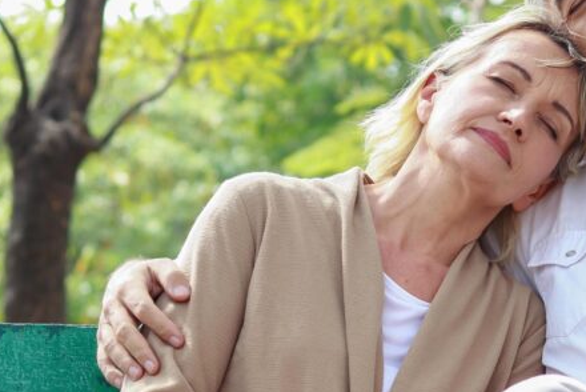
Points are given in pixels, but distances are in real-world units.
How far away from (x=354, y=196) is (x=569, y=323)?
537 millimetres

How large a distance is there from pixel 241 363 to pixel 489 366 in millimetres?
538

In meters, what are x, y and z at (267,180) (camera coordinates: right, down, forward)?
(-0.05, -0.03, 3.27)

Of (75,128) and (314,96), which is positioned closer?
(75,128)

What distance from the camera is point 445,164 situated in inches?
132

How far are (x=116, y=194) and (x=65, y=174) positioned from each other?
51.1ft

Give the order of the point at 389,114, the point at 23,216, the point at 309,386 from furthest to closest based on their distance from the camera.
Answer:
the point at 23,216 → the point at 389,114 → the point at 309,386

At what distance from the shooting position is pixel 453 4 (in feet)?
31.6

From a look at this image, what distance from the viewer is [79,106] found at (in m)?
5.73

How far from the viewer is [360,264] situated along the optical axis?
126 inches

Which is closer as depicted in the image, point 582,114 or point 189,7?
point 582,114

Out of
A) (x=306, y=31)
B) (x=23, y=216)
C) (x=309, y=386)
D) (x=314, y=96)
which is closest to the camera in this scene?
(x=309, y=386)

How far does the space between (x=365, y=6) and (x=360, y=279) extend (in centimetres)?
371

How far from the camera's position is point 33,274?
5.66 meters

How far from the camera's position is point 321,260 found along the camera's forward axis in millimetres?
3180

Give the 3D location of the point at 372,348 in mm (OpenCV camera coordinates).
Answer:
(158, 304, 3092)

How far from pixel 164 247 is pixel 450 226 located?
17131 millimetres

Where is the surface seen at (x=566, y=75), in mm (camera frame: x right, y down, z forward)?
(601, -265, 3407)

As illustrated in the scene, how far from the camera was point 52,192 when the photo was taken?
5649 millimetres

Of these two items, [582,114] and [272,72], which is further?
[272,72]

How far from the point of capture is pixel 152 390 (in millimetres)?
2953

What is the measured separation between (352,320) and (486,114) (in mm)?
558

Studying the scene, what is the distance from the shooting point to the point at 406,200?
134 inches
